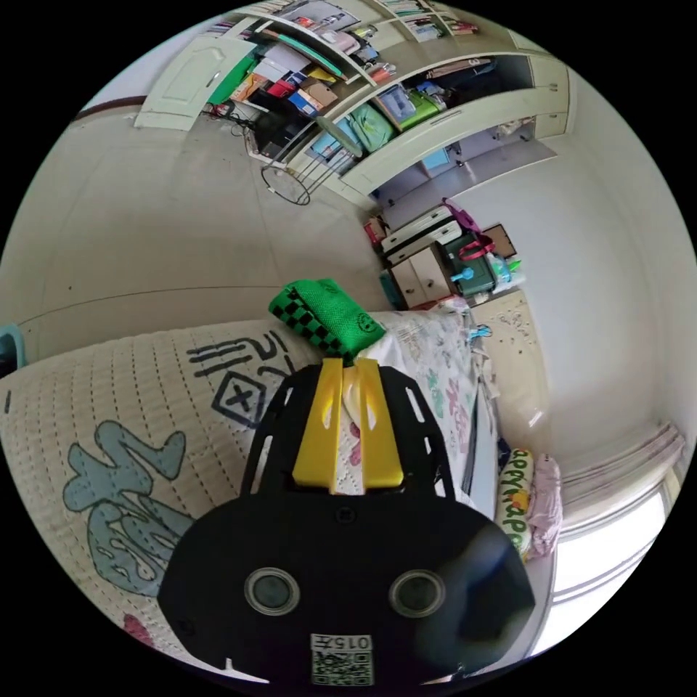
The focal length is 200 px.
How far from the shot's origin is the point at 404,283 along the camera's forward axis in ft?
6.763

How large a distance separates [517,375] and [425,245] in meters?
1.984

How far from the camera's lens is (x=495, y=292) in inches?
82.76

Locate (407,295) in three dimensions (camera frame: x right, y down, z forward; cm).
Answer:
(60.5, -64.5, 205.9)

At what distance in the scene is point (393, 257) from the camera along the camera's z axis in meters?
2.193

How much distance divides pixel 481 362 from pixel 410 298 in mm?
1023

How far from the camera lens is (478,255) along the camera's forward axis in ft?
6.041

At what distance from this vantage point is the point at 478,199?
1.928 m

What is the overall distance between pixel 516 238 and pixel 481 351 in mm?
1709

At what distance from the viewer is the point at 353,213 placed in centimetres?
218.4

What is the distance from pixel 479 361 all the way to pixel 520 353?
32.74 inches

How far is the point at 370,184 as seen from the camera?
197.9 cm

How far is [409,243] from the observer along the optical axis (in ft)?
6.825

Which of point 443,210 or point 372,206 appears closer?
point 443,210

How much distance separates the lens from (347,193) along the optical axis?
6.844ft

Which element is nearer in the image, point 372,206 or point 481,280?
point 481,280

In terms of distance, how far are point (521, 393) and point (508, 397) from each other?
200 millimetres

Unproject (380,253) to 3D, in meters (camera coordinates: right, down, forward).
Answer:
(0.370, -1.250, 2.301)

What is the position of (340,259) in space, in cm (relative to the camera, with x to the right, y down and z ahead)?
(-8.3, -82.1, 162.6)

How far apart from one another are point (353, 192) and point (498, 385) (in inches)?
121.39
